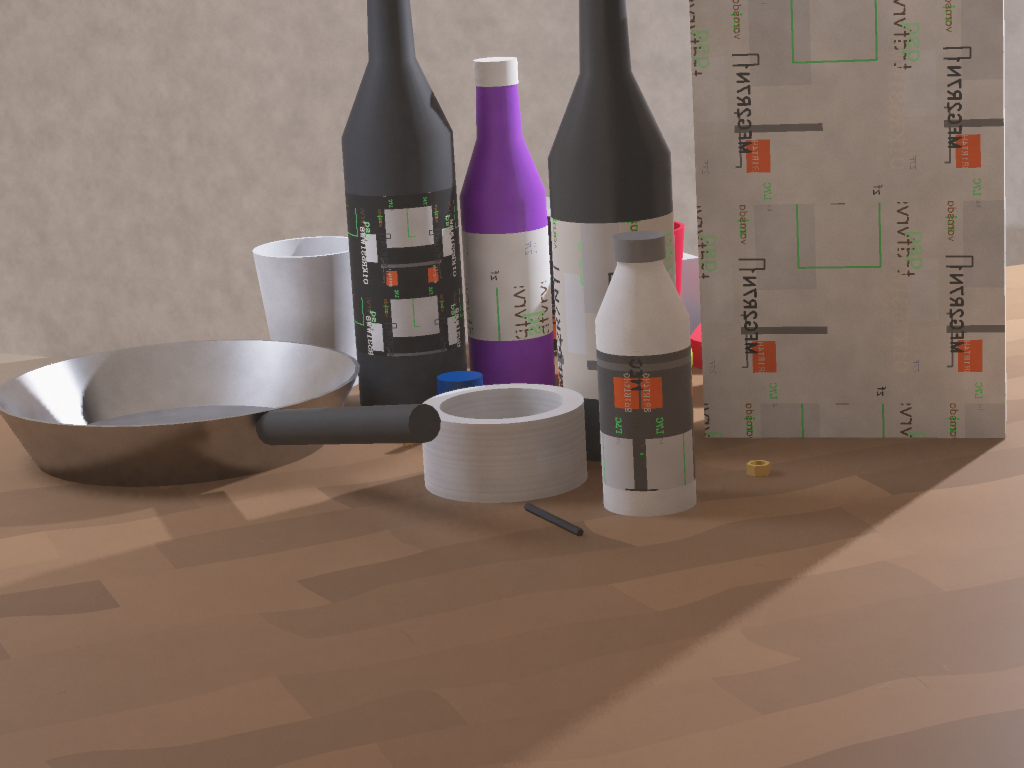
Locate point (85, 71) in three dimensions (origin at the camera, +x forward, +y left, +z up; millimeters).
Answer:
(5823, 1046, 766)

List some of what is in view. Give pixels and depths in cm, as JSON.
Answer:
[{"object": "bottle", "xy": [505, 240], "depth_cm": 162.4}, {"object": "cup", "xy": [308, 291], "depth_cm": 166.6}]

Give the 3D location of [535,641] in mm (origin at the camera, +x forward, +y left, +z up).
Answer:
(1161, -12, -126)

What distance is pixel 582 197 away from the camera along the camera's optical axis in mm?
1437

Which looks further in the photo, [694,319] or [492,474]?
[694,319]

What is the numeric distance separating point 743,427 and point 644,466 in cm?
17.6

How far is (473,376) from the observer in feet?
5.230

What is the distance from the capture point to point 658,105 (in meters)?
5.094

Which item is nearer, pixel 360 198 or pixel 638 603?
pixel 638 603

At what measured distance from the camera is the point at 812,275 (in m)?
1.475

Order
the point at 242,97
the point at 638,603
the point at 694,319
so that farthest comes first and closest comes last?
1. the point at 242,97
2. the point at 694,319
3. the point at 638,603

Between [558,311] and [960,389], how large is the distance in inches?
10.00

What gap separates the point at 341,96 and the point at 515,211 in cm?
391.7

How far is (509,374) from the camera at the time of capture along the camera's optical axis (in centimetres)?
164.6

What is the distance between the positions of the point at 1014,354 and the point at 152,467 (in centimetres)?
62.8

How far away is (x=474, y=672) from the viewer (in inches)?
44.25

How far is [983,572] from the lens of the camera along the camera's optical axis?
4.024ft

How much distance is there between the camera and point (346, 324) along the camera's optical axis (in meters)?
1.685
